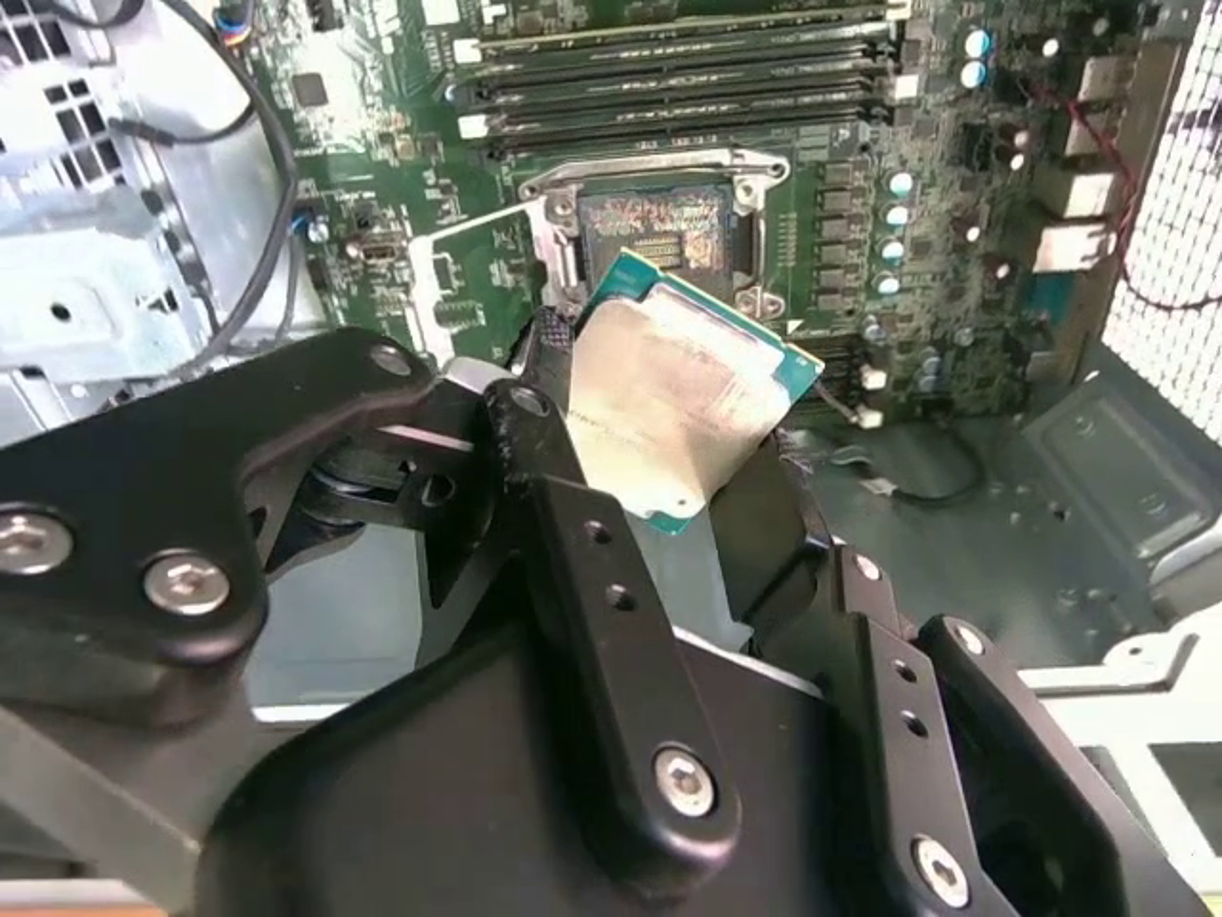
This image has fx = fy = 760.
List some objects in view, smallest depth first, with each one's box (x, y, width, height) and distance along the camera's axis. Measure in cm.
red wire: [1031, 86, 191, 225], 25.6 cm
green motherboard: [252, 0, 888, 418], 28.0 cm
black cable: [107, 103, 151, 44], 28.5 cm
black cable: [890, 424, 97, 84], 31.1 cm

